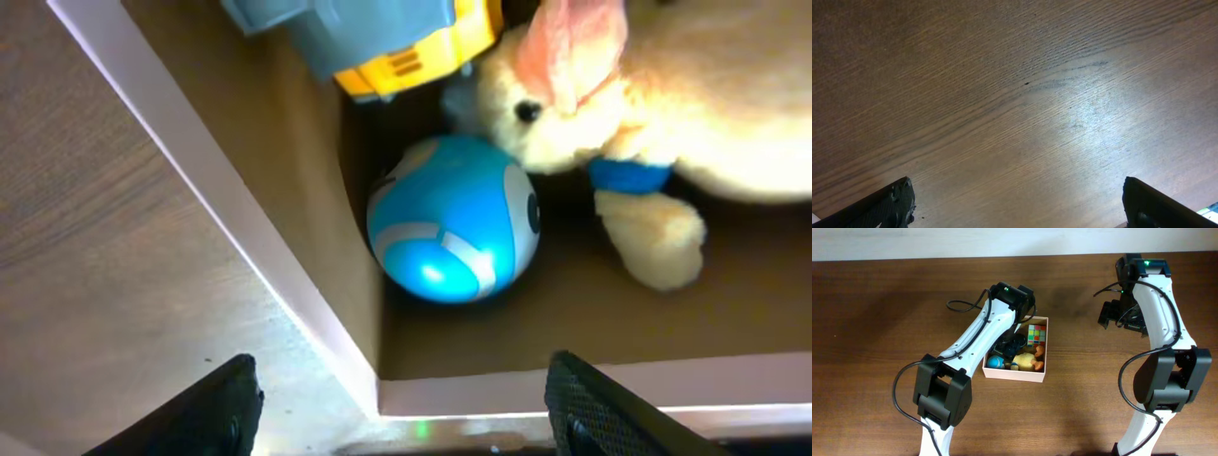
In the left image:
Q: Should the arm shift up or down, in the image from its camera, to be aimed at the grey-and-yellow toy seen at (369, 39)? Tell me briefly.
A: Needs to go up.
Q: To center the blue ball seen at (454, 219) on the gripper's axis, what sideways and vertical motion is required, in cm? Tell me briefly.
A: I'd say 1.4 centimeters to the right and 2.1 centimeters up.
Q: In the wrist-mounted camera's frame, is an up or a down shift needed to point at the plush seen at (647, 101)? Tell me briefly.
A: Up in the wrist-cam view.
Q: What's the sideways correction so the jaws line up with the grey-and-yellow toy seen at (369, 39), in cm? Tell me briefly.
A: That's 0.8 centimeters to the left.
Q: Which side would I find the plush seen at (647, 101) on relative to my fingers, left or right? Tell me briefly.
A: For the plush seen at (647, 101), it's right.
